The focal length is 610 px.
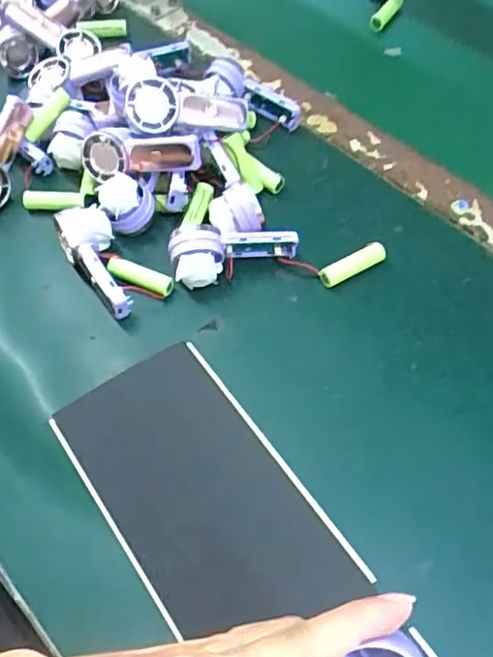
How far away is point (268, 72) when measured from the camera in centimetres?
58.5

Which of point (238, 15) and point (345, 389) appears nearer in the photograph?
point (345, 389)

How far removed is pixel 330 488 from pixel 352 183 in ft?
0.84

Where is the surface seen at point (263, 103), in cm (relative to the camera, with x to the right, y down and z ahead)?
(1.5, -20.0, 54.7)

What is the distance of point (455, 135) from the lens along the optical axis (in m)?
0.76

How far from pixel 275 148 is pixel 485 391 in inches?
10.57

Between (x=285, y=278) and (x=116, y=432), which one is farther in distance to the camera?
(x=285, y=278)

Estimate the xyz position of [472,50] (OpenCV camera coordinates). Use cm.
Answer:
(24.3, -29.9, 68.0)

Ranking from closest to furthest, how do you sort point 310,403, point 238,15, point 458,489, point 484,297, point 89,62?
point 458,489, point 310,403, point 484,297, point 89,62, point 238,15

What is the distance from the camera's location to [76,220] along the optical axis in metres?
0.46

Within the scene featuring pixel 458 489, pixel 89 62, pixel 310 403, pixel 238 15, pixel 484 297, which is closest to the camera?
pixel 458 489

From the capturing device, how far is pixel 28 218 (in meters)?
0.50

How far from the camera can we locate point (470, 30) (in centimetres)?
66.9

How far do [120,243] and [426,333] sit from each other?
0.24 meters

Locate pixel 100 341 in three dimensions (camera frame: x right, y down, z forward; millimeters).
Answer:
(-106, 10, 434)

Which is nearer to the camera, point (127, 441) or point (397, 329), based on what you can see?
point (127, 441)

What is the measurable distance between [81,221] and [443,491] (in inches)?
12.36

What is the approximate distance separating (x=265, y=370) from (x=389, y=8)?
440 millimetres

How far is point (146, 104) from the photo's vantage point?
18.42 inches

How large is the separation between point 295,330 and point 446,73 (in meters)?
0.44

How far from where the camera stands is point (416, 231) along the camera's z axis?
0.48 m

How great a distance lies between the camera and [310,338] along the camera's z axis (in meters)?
0.43

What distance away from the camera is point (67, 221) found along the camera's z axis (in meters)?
0.46
